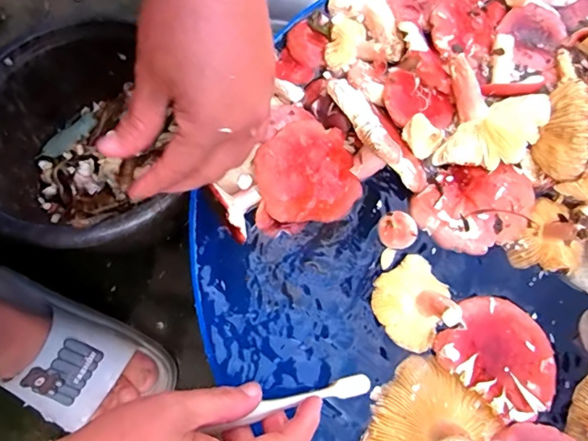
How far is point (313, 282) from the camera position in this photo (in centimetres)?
35.9

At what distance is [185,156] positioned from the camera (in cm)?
26.4

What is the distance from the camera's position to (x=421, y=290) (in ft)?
1.172

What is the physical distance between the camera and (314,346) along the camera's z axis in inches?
13.55

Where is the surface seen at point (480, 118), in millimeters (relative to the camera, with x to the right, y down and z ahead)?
(160, -88, 396)

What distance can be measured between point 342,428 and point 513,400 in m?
0.123

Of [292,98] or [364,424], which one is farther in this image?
[292,98]

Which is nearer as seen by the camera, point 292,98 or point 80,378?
point 292,98

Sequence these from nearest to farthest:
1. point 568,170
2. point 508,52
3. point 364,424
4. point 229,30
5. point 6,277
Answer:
1. point 229,30
2. point 364,424
3. point 568,170
4. point 508,52
5. point 6,277

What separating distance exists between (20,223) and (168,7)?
29.6 centimetres

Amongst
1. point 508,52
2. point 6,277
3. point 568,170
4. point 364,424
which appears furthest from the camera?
point 6,277

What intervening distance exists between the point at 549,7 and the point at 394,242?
294 millimetres

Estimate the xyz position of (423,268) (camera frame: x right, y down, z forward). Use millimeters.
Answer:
(104, 38, 366)

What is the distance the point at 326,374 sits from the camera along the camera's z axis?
0.337 m

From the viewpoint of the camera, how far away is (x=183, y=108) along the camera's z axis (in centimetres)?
24.4

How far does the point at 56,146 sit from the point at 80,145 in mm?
29

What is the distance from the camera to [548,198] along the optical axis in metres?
0.390

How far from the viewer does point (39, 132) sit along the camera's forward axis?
0.580 metres

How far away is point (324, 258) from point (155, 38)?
20.4cm

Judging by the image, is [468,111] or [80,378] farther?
[80,378]

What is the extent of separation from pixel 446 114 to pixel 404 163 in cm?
8.1

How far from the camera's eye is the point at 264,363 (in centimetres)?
33.7

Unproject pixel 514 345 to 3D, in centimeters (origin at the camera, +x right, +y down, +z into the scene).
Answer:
(16.5, 9.3, 34.5)
